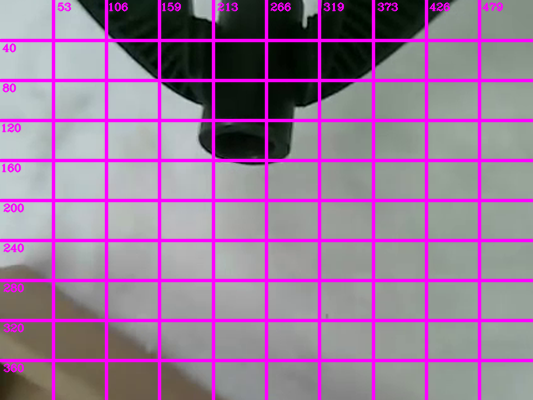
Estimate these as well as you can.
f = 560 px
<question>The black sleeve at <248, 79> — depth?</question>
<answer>The camera is separated from the black sleeve at <248, 79> by 112 millimetres.</answer>
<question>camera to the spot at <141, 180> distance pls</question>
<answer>The camera is separated from the spot at <141, 180> by 154 millimetres.</answer>
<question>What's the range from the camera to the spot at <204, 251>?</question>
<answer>The z-distance from the camera to the spot at <204, 251> is 154 millimetres.</answer>
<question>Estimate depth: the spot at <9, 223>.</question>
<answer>The z-distance from the camera to the spot at <9, 223> is 153 millimetres.</answer>
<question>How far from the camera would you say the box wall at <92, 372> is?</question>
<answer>The camera is separated from the box wall at <92, 372> by 122 millimetres.</answer>
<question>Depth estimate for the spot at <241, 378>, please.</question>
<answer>The depth of the spot at <241, 378> is 154 millimetres.</answer>
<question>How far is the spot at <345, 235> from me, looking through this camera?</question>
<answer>The z-distance from the camera to the spot at <345, 235> is 155 millimetres.</answer>
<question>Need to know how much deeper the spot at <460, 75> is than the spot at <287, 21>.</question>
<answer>With the spot at <287, 21> set to zero depth, the spot at <460, 75> sits at 36 millimetres.</answer>
